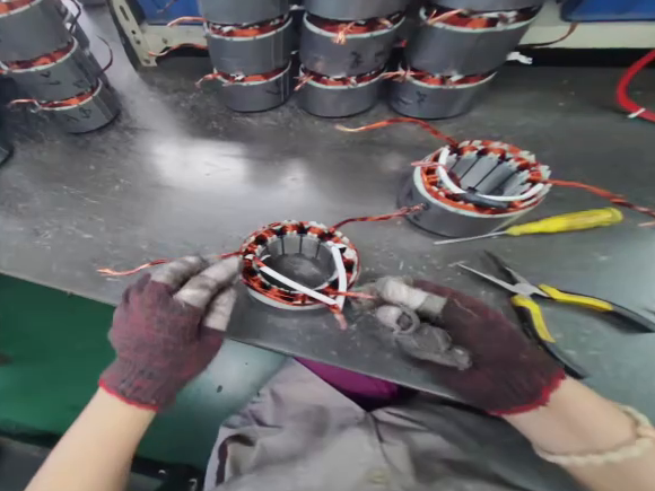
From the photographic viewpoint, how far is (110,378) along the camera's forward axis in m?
0.25

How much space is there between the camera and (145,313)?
9.33 inches

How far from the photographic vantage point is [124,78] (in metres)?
0.58

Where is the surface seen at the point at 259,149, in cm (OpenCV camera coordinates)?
(-10.4, -19.6, 52.7)

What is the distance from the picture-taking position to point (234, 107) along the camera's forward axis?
53.4 cm

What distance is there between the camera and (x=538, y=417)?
304mm

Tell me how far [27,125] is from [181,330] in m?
0.64

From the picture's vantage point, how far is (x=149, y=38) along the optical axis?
54.6 cm

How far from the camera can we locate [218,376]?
1.03 m

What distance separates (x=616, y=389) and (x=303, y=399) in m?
0.30

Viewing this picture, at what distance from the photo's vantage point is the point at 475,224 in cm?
47.8

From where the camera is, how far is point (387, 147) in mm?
526

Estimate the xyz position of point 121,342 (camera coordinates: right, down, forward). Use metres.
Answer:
(-0.155, 0.099, 0.242)

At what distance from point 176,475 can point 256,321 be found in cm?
78.6

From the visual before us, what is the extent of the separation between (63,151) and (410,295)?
59.0 centimetres

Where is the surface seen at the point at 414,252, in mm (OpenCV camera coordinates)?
(91, 9, 455)
